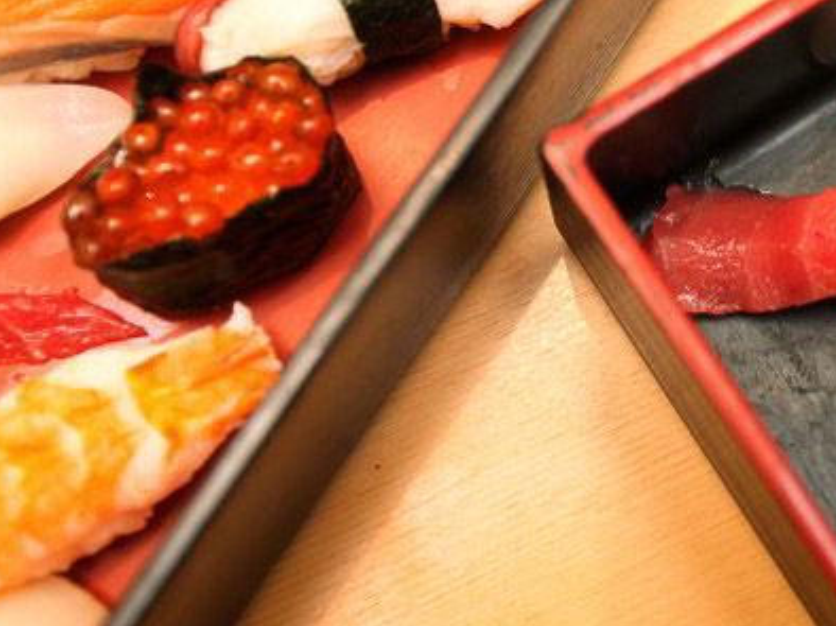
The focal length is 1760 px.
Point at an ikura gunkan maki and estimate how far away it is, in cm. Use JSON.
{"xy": [213, 187], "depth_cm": 25.9}
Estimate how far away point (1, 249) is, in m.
0.283
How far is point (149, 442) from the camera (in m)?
0.252
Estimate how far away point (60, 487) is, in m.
0.248
